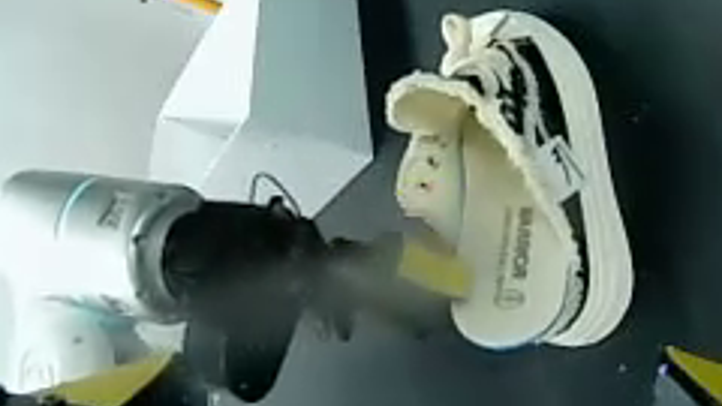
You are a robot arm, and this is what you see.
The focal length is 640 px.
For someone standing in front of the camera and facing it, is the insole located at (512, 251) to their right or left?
Left
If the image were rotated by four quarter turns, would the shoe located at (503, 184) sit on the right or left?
Right
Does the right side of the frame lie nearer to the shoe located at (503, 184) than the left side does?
Yes
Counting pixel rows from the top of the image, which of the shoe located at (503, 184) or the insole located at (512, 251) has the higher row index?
The insole
